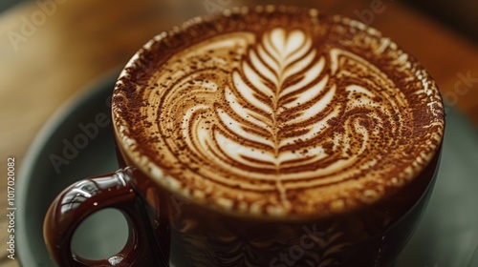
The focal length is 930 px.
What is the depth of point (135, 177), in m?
0.248
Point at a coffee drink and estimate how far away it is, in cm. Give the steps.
Position in the image: (279, 112)
Opposite edges: (113, 104), (443, 121)
Size in pixels = √((443 - 113)² + (121 - 104)²) = 330 px
Real size ≈ 9.6 cm
Distance from the camera = focal length · real size / size in pixels = 930 · 9.6 / 330 = 27.1 cm
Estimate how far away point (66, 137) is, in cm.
30.3
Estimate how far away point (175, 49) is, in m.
0.295
